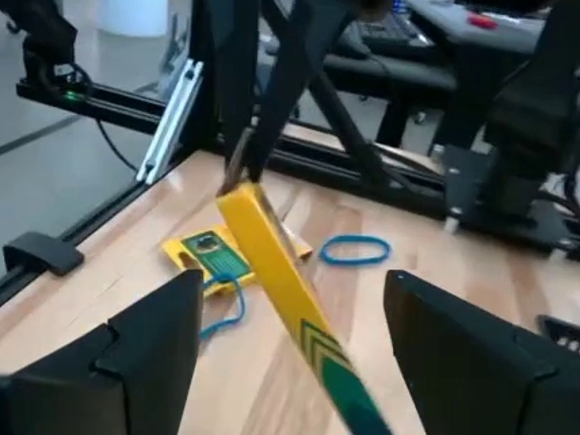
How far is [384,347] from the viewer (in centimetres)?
33.0

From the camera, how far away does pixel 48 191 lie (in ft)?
5.896

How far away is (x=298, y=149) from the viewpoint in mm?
557

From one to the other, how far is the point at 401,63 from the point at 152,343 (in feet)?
2.854

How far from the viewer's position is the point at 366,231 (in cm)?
45.7

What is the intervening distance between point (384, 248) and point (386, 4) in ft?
1.045

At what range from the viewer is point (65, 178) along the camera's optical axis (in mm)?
1912

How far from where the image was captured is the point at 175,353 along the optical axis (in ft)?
0.266

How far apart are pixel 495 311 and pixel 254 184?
1.110 feet

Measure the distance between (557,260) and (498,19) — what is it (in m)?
0.706

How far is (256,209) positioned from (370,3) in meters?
0.078

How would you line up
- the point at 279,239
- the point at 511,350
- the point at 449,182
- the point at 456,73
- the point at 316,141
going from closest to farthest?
the point at 511,350, the point at 279,239, the point at 449,182, the point at 316,141, the point at 456,73

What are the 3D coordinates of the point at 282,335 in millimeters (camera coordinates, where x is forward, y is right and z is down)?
(319, -6, 85)

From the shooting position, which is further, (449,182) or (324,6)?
(449,182)

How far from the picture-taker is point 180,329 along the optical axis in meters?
0.084

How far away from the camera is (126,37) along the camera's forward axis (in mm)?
3806

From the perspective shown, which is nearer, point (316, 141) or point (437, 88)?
point (316, 141)

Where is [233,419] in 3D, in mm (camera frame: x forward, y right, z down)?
(257, -33, 119)

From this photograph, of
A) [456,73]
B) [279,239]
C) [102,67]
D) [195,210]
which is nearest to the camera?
[279,239]

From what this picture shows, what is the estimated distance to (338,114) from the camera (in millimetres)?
477

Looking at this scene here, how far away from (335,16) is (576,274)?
0.451 meters

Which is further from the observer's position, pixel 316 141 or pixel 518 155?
pixel 316 141

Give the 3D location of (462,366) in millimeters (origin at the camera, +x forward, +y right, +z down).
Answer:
(76, 28, 25)
